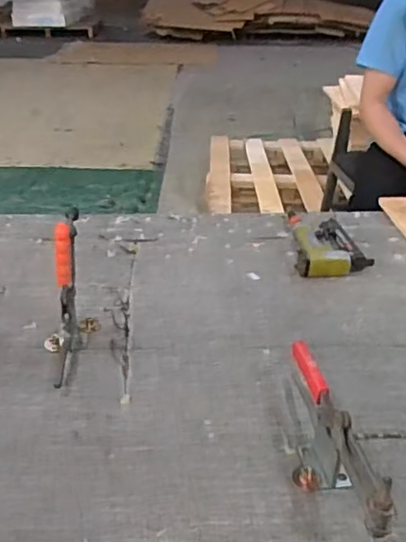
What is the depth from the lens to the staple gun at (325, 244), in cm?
117.0
